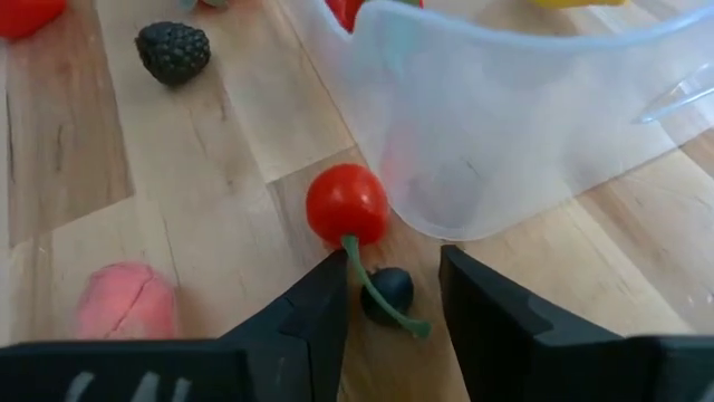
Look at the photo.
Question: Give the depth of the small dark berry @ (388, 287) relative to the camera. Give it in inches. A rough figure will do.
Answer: The small dark berry @ (388, 287) sits about 4 inches away.

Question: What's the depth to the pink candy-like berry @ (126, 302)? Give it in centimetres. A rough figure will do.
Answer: About 9 centimetres from the camera.

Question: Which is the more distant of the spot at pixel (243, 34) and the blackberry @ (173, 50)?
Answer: The spot at pixel (243, 34) sits farther back.

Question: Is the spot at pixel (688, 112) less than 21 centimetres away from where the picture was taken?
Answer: yes

